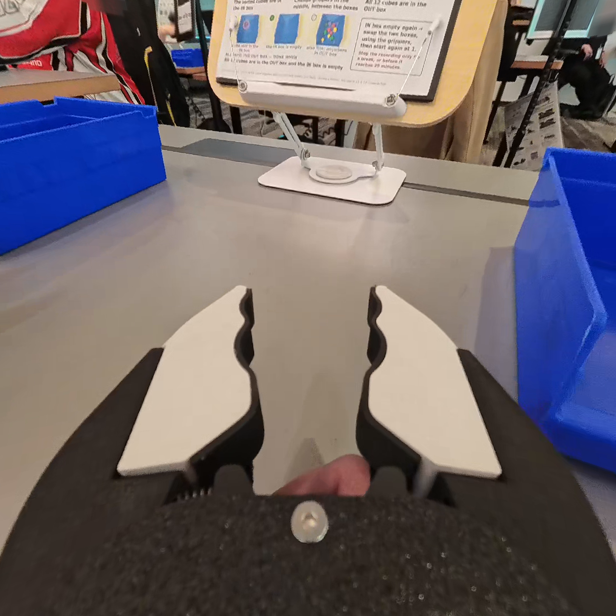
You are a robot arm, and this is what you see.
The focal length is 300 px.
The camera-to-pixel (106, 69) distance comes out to 1127 millimetres.
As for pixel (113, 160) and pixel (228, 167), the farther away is pixel (228, 167).
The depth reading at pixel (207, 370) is 83 millimetres.
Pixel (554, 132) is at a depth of 1770 millimetres.
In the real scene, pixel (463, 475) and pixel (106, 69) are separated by 1589 millimetres, point to point.
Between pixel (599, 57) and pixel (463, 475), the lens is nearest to pixel (463, 475).
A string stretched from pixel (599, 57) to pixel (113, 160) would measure 6020 millimetres.
